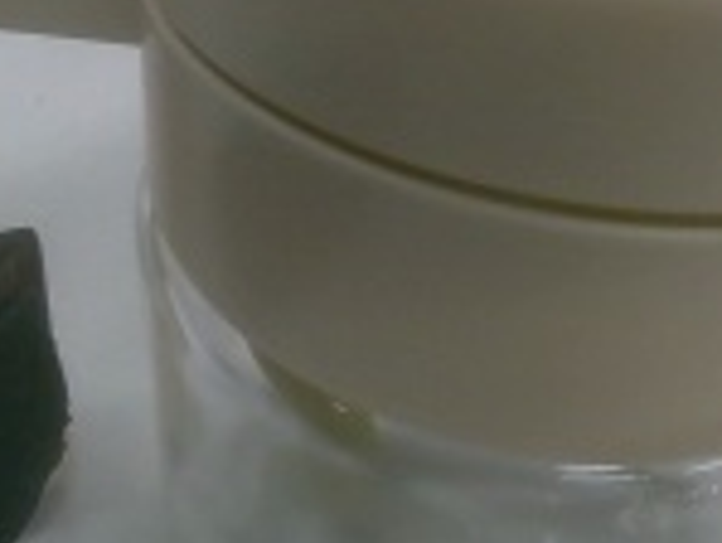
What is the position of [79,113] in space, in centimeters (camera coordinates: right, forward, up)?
(-6.1, 23.1, 3.5)

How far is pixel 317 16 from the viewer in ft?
0.23

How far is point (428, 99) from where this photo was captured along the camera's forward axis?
0.07m

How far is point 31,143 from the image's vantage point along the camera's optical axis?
0.732 ft

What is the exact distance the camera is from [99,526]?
16.0 centimetres

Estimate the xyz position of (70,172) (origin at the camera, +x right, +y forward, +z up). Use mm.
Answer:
(-59, 217, 21)

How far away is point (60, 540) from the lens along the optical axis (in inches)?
6.21

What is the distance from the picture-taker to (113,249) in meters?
0.20

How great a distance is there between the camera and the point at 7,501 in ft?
0.27

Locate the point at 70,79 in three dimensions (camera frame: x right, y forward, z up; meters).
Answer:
(-0.065, 0.240, 0.044)

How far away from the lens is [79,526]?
6.28 inches

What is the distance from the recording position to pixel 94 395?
17.7 centimetres
